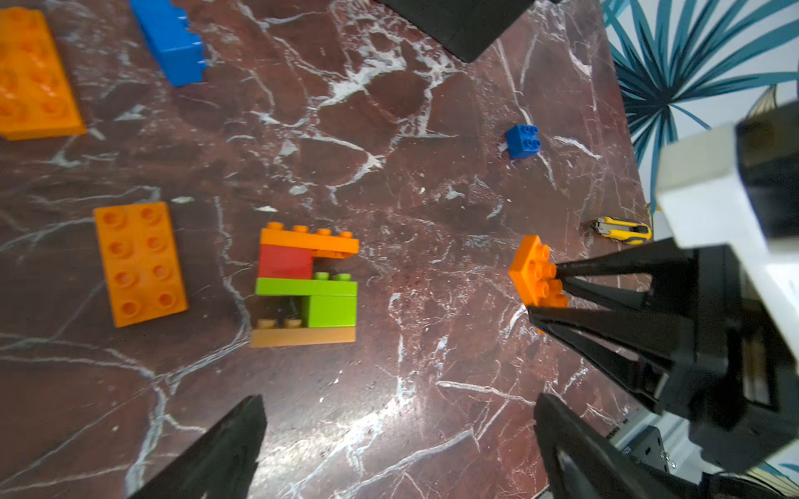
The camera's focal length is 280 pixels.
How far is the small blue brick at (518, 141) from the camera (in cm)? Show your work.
Physical size ~ 3.8 cm
Edges: (506, 144), (538, 138)
Size in the image = sqrt((538 - 506)**2 + (144 - 138)**2) = 33 px
Depth = focal length * physical size / size in the image = 280 * 3.8 / 33 = 32.2 cm
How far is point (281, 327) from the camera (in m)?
0.187
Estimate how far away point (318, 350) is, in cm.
20.3
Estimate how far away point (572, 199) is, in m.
0.385
